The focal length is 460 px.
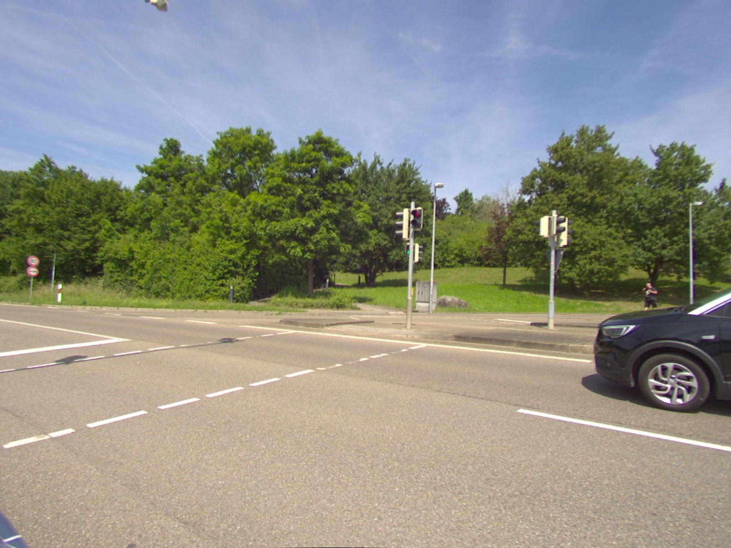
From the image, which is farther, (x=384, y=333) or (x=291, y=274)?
(x=291, y=274)

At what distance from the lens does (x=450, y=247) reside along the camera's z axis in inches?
2275

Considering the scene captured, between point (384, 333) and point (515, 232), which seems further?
point (515, 232)

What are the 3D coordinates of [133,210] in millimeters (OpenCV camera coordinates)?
(-18531, -4913, 35189)

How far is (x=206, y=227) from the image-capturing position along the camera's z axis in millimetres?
32074

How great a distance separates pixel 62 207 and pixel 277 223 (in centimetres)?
2238

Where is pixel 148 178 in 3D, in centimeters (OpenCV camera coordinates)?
(-1753, -746, 3568)

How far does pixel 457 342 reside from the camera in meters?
10.7

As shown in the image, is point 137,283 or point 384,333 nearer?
point 384,333

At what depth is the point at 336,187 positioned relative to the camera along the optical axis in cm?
2503

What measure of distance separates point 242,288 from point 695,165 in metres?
32.3

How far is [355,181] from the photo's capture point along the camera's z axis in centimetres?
2755

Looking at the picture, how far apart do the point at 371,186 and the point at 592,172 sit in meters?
18.3

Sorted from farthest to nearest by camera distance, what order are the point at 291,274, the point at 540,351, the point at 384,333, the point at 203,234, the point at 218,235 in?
the point at 291,274 → the point at 203,234 → the point at 218,235 → the point at 384,333 → the point at 540,351

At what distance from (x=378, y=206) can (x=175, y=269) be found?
19119 mm

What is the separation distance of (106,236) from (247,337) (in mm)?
29640

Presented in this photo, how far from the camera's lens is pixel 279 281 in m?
37.8

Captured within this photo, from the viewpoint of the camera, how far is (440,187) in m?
23.4

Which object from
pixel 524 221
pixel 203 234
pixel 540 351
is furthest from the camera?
pixel 524 221

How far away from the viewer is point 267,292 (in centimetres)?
3520

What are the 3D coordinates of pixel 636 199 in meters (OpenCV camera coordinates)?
(18.18, -4.85, 31.90)

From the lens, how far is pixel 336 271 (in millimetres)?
65775

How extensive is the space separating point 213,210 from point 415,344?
906 inches
